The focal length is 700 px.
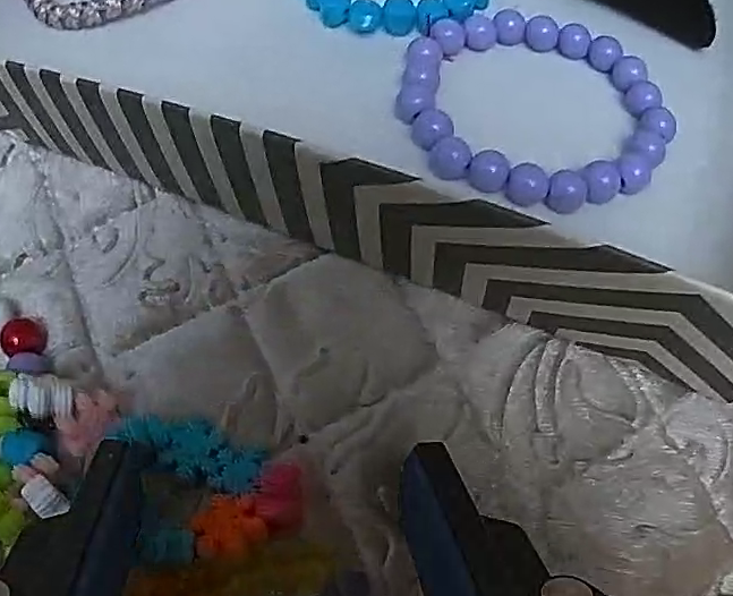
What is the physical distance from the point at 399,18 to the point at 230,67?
1.87 inches

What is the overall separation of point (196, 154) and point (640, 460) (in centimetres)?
10.7

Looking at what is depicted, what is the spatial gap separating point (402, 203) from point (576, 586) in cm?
6.9

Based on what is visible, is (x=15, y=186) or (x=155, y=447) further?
(x=15, y=186)

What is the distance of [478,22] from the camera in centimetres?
17.5

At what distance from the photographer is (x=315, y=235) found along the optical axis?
0.146m

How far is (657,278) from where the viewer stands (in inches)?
4.21

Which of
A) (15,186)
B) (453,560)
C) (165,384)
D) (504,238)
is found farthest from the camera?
(15,186)

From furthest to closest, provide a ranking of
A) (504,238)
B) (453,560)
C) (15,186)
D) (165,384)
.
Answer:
1. (15,186)
2. (165,384)
3. (504,238)
4. (453,560)

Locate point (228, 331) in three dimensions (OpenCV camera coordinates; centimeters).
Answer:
(-2.9, 0.7, 14.3)

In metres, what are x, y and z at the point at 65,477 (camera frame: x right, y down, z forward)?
(-0.054, 0.034, 0.117)

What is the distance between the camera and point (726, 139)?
0.162 meters

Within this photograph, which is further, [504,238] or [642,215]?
[642,215]

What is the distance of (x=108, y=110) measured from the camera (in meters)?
0.133

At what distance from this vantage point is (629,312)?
0.119 m

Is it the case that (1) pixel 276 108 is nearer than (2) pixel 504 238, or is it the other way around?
(2) pixel 504 238

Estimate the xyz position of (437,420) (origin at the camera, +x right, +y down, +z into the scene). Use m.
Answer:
(0.014, 0.024, 0.133)

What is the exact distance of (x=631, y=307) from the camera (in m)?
0.117

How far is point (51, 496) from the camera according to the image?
0.109 metres

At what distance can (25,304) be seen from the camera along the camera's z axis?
0.147m

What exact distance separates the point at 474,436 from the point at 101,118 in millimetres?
101

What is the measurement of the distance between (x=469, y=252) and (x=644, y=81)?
82 mm

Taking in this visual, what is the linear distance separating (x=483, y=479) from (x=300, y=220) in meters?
0.063
